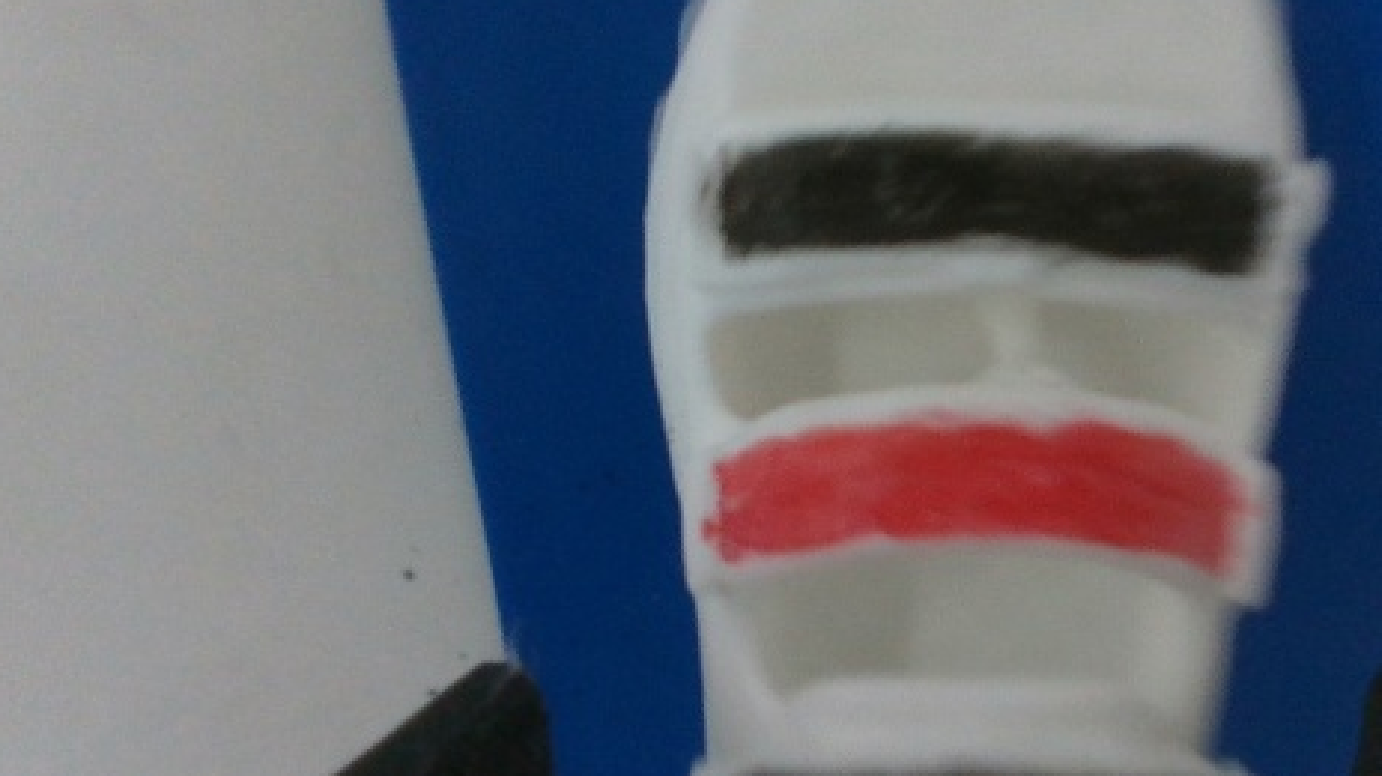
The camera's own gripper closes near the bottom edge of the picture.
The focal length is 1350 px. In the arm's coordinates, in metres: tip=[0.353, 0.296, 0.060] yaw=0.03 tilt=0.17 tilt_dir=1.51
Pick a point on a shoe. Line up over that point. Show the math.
Shoe: at (968, 314)
Where the gripper would land: (956, 759)
Offset right in the picture ≈ 0.000 m
Offset up in the picture ≈ 0.039 m
Picture right, in the arm's axes = (cos(yaw), sin(yaw)) = (cos(0.03), sin(0.03)) = (1.000, 0.030)
Picture up, in the arm's axes = (-sin(yaw), cos(yaw)) = (-0.030, 1.000)
Move = offset right × picture right + offset up × picture up = 0.000 × (1.000, 0.030) + 0.039 × (-0.030, 1.000) = (-0.001, 0.039) m
New position = tip + move = (0.353, 0.296) + (-0.001, 0.039) = (0.352, 0.335) m
Distance to move = √((-0.001)² + 0.039²) = 0.039 m
Already lined up (within 0.02 m)? 0.039 ≥ 0.02, so no
